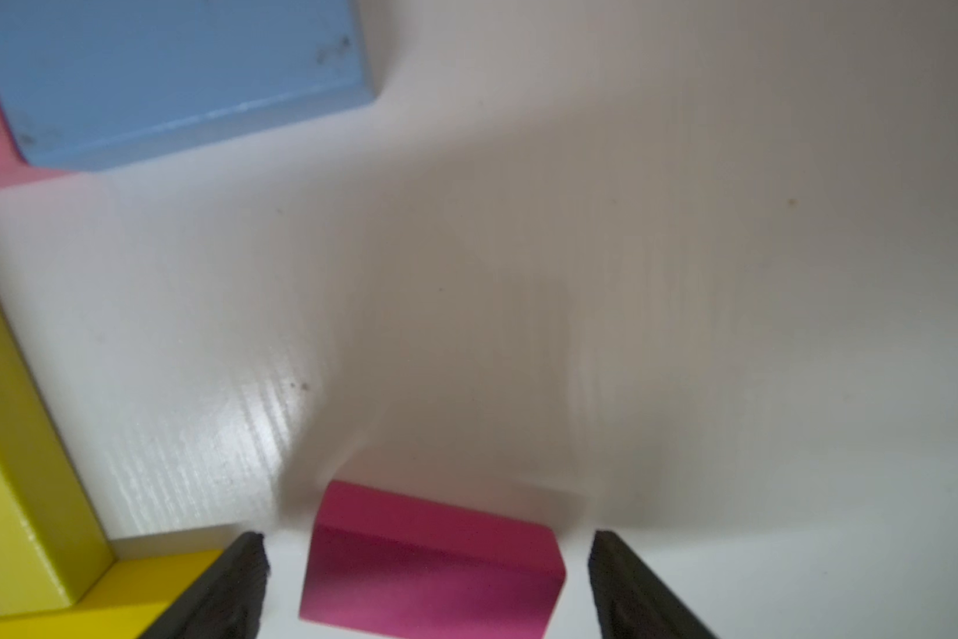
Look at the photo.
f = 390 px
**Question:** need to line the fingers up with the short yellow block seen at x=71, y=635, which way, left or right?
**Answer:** left

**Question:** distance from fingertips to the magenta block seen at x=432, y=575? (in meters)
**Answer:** 0.004 m

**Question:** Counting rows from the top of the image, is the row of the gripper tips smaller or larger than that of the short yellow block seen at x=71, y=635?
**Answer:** smaller

